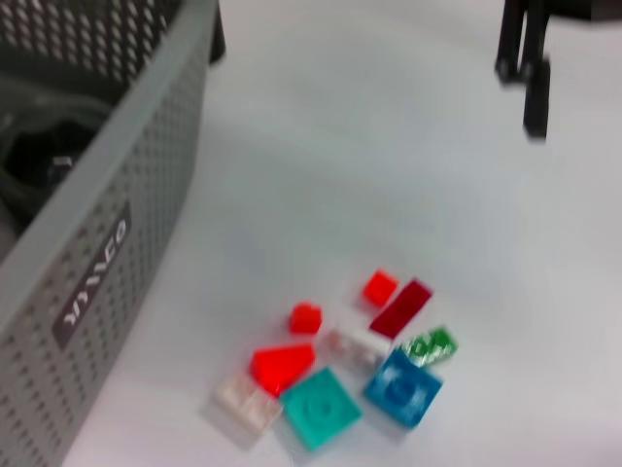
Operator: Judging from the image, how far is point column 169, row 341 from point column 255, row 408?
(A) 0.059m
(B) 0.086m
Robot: (A) 0.059m
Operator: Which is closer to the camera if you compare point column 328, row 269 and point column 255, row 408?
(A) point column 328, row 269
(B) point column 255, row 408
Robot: (B) point column 255, row 408
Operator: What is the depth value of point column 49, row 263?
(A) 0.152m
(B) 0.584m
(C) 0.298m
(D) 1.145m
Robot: (A) 0.152m
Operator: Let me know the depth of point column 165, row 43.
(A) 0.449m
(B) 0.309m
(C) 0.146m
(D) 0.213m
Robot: (D) 0.213m
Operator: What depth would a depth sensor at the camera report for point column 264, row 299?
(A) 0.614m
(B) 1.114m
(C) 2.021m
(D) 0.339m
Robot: (D) 0.339m
